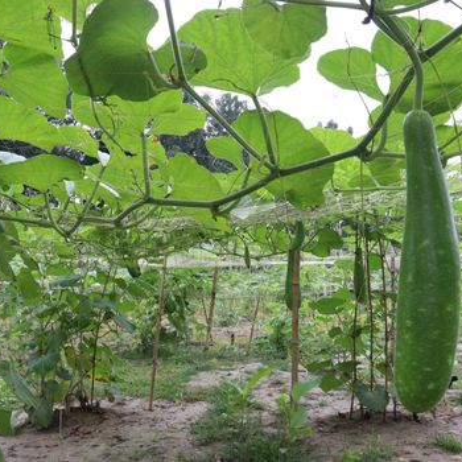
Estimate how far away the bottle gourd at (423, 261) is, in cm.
52.7
